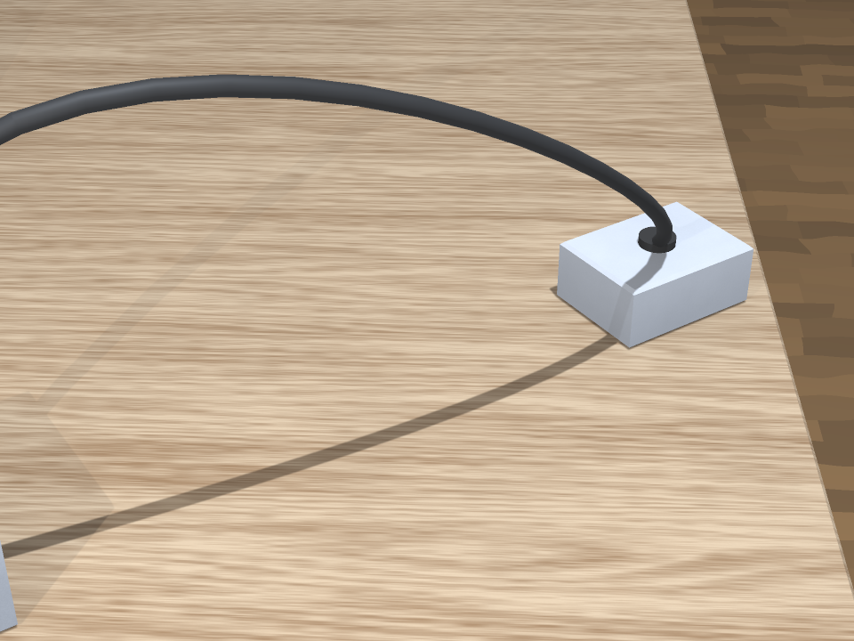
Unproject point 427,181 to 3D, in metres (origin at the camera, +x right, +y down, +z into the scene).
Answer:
(0.000, -0.091, 0.975)

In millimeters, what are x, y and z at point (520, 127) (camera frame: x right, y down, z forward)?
(40, -82, 637)

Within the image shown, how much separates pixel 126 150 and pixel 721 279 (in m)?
0.42

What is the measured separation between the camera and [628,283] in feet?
2.62

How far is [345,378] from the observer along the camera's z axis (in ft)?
2.60

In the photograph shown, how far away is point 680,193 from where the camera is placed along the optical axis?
96.1 cm

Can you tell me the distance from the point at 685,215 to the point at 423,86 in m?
0.30

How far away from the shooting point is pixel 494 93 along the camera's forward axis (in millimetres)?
1088

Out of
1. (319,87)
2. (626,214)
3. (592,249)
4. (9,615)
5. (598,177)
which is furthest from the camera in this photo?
(626,214)

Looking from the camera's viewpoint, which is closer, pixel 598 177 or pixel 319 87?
pixel 319 87

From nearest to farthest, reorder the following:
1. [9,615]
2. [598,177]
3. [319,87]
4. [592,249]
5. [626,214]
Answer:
[319,87] → [9,615] → [598,177] → [592,249] → [626,214]

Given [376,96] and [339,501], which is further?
[339,501]

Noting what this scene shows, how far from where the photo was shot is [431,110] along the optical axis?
0.60 m

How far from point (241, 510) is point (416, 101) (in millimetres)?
225

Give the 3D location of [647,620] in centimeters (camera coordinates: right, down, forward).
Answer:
(9.5, 13.0, 64.3)

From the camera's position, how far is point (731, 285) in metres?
0.84

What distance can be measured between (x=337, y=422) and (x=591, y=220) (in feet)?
0.84

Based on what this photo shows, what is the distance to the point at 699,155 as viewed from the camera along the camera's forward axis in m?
1.01

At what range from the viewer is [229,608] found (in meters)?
0.65

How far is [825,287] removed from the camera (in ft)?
7.37

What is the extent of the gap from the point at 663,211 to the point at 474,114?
0.18 meters

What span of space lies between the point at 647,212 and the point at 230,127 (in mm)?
391

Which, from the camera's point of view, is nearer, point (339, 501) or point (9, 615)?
point (9, 615)
